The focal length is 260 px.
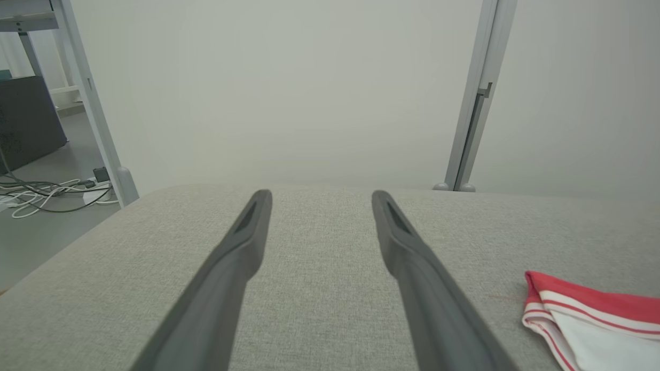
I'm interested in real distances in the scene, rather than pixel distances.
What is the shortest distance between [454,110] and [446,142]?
0.083m

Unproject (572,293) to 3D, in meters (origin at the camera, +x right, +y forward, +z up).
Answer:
(0.202, 0.210, -0.090)

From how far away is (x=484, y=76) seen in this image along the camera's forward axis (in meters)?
0.599

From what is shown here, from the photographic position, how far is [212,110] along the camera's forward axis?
0.712 metres

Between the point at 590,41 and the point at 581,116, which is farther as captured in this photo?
the point at 581,116

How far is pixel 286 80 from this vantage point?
2.141ft

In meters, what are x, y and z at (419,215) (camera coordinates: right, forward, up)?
(0.121, 0.352, -0.041)

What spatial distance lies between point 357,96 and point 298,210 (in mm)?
398

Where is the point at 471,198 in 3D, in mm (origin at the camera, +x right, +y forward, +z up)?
(219, 402, -20)

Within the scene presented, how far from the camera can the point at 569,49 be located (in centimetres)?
54.8

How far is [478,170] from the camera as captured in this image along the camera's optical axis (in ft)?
2.320

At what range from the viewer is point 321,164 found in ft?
2.448

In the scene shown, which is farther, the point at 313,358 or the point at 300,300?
the point at 300,300

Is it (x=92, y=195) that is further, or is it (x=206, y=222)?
(x=92, y=195)

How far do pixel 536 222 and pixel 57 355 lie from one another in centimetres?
51.0

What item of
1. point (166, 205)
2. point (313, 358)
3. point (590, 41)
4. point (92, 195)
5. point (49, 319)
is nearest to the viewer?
point (313, 358)

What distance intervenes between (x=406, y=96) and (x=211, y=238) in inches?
21.29

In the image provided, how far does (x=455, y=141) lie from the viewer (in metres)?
0.676

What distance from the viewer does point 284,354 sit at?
19.1 centimetres

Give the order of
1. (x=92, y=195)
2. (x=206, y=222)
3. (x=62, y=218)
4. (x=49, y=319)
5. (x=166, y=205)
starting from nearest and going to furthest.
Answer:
(x=49, y=319) < (x=206, y=222) < (x=166, y=205) < (x=62, y=218) < (x=92, y=195)

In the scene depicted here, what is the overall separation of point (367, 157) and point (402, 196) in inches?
12.75

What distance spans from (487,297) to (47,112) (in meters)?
2.110

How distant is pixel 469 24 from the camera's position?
0.551 m
